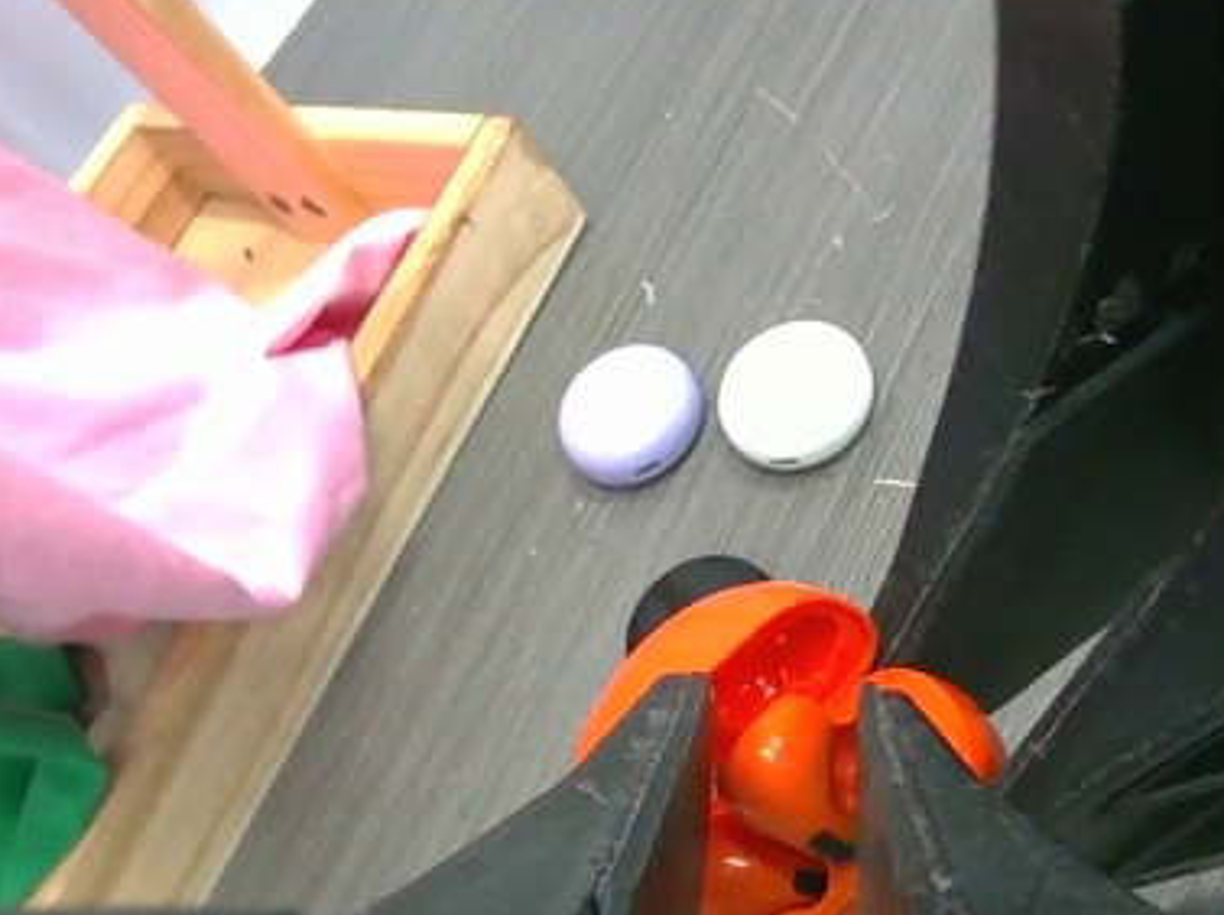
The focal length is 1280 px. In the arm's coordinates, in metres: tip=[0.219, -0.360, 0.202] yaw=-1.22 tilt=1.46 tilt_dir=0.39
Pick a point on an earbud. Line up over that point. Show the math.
Earbud: at (777, 780)
Going straight down, the gripper lands at: (777, 705)
Error right in the picture ≈ 0.001 m
Error up in the picture ≈ -0.010 m
Picture right, in the arm's axes = (cos(yaw), sin(yaw)) = (cos(-1.22), sin(-1.22)) = (0.344, -0.939)
Picture up, in the arm's axes = (-sin(yaw), cos(yaw)) = (0.939, 0.344)
Move = error right × picture right + error up × picture up = 0.001 × (0.344, -0.939) + (-0.010) × (0.939, 0.344) = (-0.009, -0.004) m
New position = tip + move = (0.219, -0.360) + (-0.009, -0.004) = (0.210, -0.364) m
Length of the move = √((-0.009)² + (-0.004)²) = 0.010 m
Lined up already (within 0.02 m)? 0.010 < 0.02, so yes
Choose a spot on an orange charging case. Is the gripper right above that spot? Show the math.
Orange charging case: at (764, 637)
Going straight down, the gripper lands at: (777, 705)
Error right in the picture ≈ -0.001 m
Error up in the picture ≈ 0.007 m
Picture right, in the arm's axes = (cos(yaw), sin(yaw)) = (cos(-1.22), sin(-1.22)) = (0.344, -0.939)
Picture up, in the arm's axes = (-sin(yaw), cos(yaw)) = (0.939, 0.344)
Move = error right × picture right + error up × picture up = -0.001 × (0.344, -0.939) + 0.007 × (0.939, 0.344) = (0.006, 0.003) m
New position = tip + move = (0.219, -0.360) + (0.006, 0.003) = (0.225, -0.357) m
Length of the move = √(0.006² + 0.003²) = 0.007 m
Lined up (within 0.02 m)? 0.007 < 0.02, so yes
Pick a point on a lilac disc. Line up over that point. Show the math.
Lilac disc: at (634, 407)
Going straight down, the gripper lands at: (777, 705)
Error right in the picture ≈ -0.112 m
Error up in the picture ≈ 0.193 m
Picture right, in the arm's axes = (cos(yaw), sin(yaw)) = (cos(-1.22), sin(-1.22)) = (0.344, -0.939)
Picture up, in the arm's axes = (-sin(yaw), cos(yaw)) = (0.939, 0.344)
Move = error right × picture right + error up × picture up = -0.112 × (0.344, -0.939) + 0.193 × (0.939, 0.344) = (0.143, 0.172) m
New position = tip + move = (0.219, -0.360) + (0.143, 0.172) = (0.362, -0.188) m
Length of the move = √(0.143² + 0.172²) = 0.224 m
Lined up already (within 0.02 m)? 0.224 ≥ 0.02, so no
